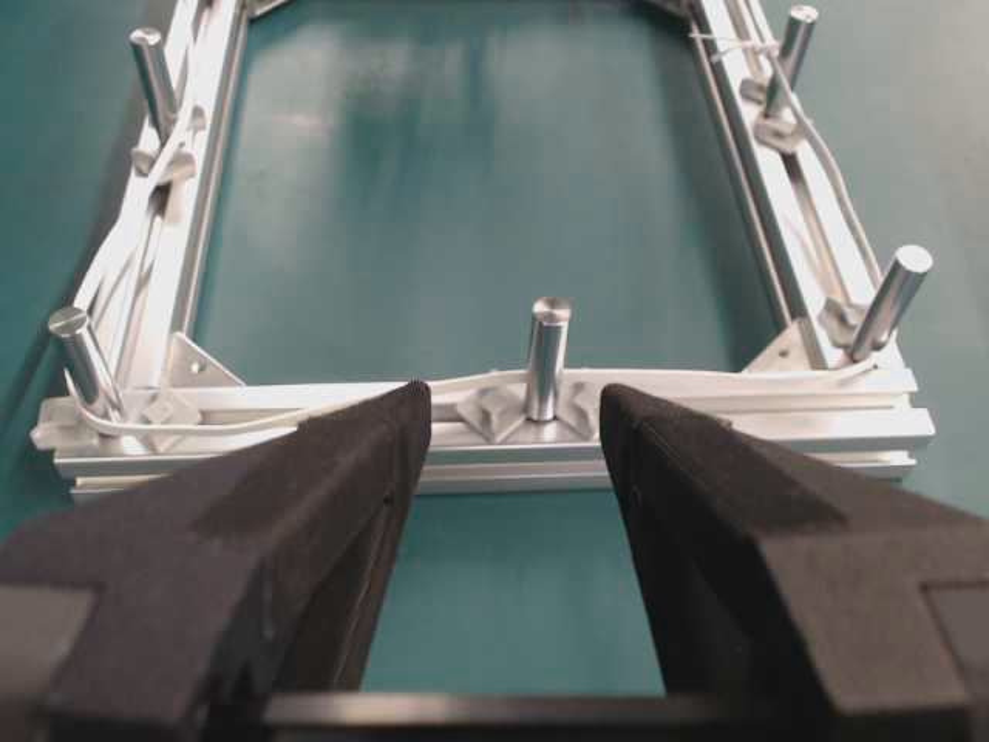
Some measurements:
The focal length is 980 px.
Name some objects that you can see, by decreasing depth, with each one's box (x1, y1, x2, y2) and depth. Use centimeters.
white cable: [689, 32, 882, 286]; 49.3 cm
metal cylindrical peg: [765, 5, 819, 117]; 43.1 cm
aluminum frame: [32, 0, 935, 499]; 40.4 cm
white cable: [73, 0, 198, 311]; 39.6 cm
metal cylindrical peg: [130, 28, 178, 142]; 38.9 cm
metal cylindrical peg: [848, 246, 933, 362]; 31.7 cm
metal cylindrical peg: [48, 306, 124, 420]; 31.6 cm
metal cylindrical peg: [525, 297, 572, 422]; 30.5 cm

